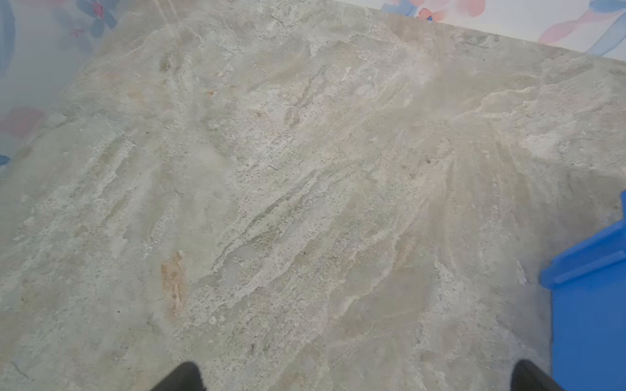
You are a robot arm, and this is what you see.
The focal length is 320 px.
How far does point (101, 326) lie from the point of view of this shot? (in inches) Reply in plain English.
About 11.3 inches from the camera.

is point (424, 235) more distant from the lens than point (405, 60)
no

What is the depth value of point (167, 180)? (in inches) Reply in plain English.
It's about 13.5 inches away.

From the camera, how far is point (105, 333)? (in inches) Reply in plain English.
Roughly 11.2 inches.

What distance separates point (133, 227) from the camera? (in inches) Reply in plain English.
Around 12.7 inches.

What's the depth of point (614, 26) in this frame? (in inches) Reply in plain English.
I'd estimate 14.8 inches.

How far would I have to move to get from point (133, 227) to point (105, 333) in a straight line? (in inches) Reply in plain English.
Close to 3.3 inches.

